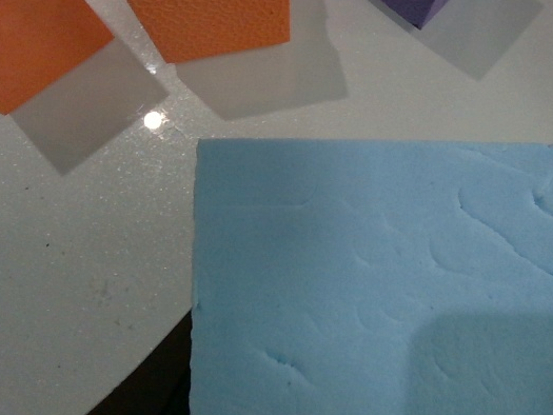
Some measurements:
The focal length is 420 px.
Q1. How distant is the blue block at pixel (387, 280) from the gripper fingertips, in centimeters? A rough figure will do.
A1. Close to 4 cm.

